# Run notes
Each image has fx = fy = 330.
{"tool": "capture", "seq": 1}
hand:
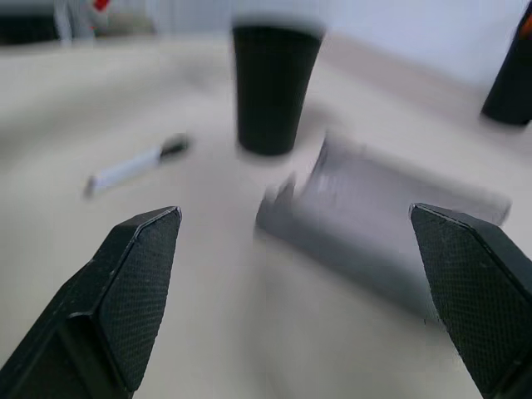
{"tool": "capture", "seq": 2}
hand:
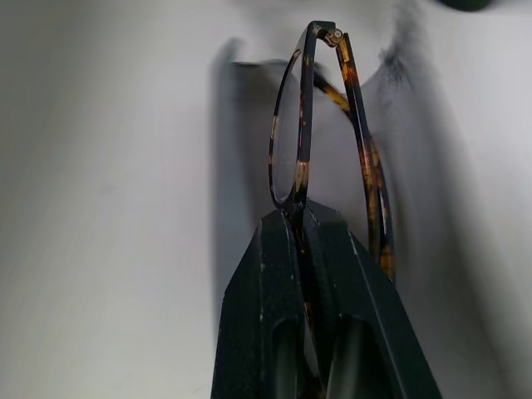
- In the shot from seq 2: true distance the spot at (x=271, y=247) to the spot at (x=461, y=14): 25 centimetres.
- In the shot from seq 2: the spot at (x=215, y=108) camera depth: 18 centimetres.
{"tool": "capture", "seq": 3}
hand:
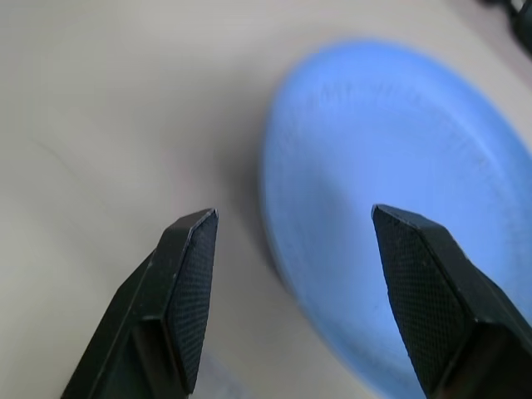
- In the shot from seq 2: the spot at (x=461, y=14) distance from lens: 22 centimetres.
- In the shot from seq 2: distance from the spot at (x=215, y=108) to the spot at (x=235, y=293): 13 centimetres.
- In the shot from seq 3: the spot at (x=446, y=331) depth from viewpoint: 6 centimetres.
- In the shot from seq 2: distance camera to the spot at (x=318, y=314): 6 centimetres.
